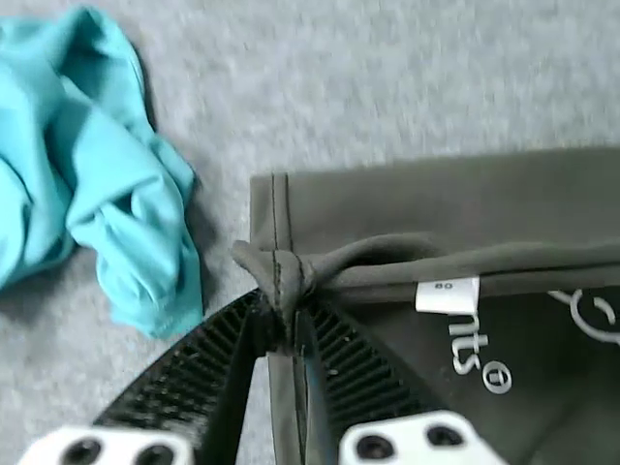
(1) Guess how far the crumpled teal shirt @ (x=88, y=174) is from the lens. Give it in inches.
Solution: About 8.4 in
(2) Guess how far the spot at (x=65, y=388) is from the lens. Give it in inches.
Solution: About 9.0 in
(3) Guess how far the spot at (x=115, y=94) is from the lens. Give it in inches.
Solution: About 9.9 in
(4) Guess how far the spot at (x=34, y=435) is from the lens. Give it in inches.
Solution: About 8.9 in
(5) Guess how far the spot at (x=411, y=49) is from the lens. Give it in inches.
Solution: About 9.3 in
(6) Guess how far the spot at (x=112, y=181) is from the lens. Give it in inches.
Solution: About 8.1 in
